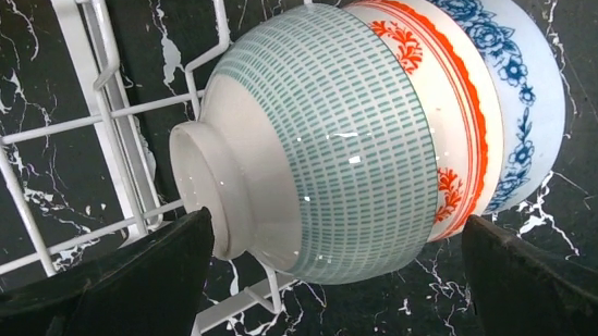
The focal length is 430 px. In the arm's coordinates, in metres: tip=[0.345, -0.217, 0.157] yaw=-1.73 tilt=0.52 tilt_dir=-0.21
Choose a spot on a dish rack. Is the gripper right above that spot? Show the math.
Dish rack: at (81, 14)
Going straight down, the gripper lands at: (335, 221)
Offset right in the image ≈ -0.143 m
Offset up in the image ≈ 0.068 m
Image right, in the arm's axes = (cos(yaw), sin(yaw)) = (cos(-1.73), sin(-1.73)) = (-0.159, -0.987)
Image up, in the arm's axes = (-sin(yaw), cos(yaw)) = (0.987, -0.159)
Move = offset right * image right + offset up * image up = -0.143 * (-0.159, -0.987) + 0.068 * (0.987, -0.159) = (0.090, 0.130) m
Goal = tip + move = (0.345, -0.217) + (0.090, 0.130) = (0.435, -0.087) m
Length of the move = sqrt(0.090^2 + 0.130^2) = 0.158 m
Lined up (within 0.02 m)? 0.158 >= 0.02, so no
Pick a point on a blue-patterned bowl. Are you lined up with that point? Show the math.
Blue-patterned bowl: at (512, 45)
Going straight down, the gripper lands at: (335, 221)
Offset right in the image ≈ 0.068 m
Offset up in the image ≈ 0.057 m
Image right, in the arm's axes = (cos(yaw), sin(yaw)) = (cos(-1.73), sin(-1.73)) = (-0.159, -0.987)
Image up, in the arm's axes = (-sin(yaw), cos(yaw)) = (0.987, -0.159)
Move = offset right * image right + offset up * image up = 0.068 * (-0.159, -0.987) + 0.057 * (0.987, -0.159) = (0.045, -0.076) m
Goal = tip + move = (0.345, -0.217) + (0.045, -0.076) = (0.390, -0.293) m
Length of the move = sqrt(0.045^2 + (-0.076)^2) = 0.088 m
Lined up (within 0.02 m)? 0.088 >= 0.02, so no
